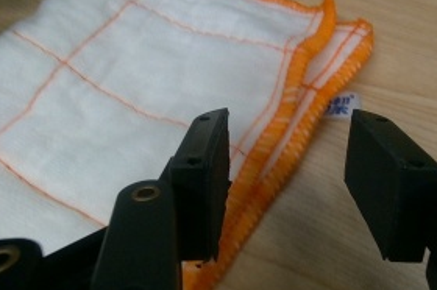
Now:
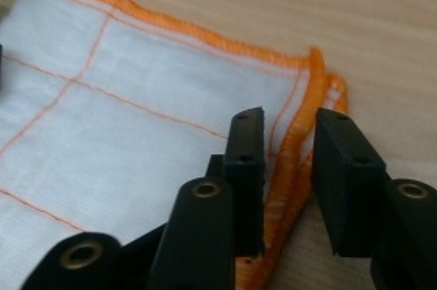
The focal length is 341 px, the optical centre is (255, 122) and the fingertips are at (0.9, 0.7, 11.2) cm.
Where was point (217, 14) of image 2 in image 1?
out of view
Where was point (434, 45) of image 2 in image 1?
out of view
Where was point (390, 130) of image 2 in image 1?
[414, 73]
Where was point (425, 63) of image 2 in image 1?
out of view
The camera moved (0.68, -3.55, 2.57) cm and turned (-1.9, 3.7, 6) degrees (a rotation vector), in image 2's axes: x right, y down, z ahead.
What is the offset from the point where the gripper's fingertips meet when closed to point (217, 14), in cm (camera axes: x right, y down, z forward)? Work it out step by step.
Same point in image 1: out of view, so can't triangulate
Depth by eye ≈ 15.6 cm
Right of the camera = (x − centre x) × depth ÷ focal length = (217 − 255) × 15.6 ÷ 341 = -1.7 cm
Down from the camera = (y − centre y) × depth ÷ focal length = (14 − 122) × 15.6 ÷ 341 = -4.9 cm
Offset = (right, down, depth) − fingertips = (-1.7, -4.9, 15.6) − (0.9, 0.7, 11.2) = (-2.6, -5.6, 4.4) cm
Between the fingers? no
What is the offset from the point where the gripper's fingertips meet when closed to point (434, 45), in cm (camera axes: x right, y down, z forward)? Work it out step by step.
Same point in image 1: out of view, so can't triangulate
Depth by eye ≈ 14.1 cm
Right of the camera = (x − centre x) × depth ÷ focal length = (434 − 255) × 14.1 ÷ 341 = 7.4 cm
Down from the camera = (y − centre y) × depth ÷ focal length = (45 − 122) × 14.1 ÷ 341 = -3.2 cm
Offset = (right, down, depth) − fingertips = (7.4, -3.2, 14.1) − (0.9, 0.7, 11.2) = (6.5, -3.9, 2.9) cm
Between the fingers? no
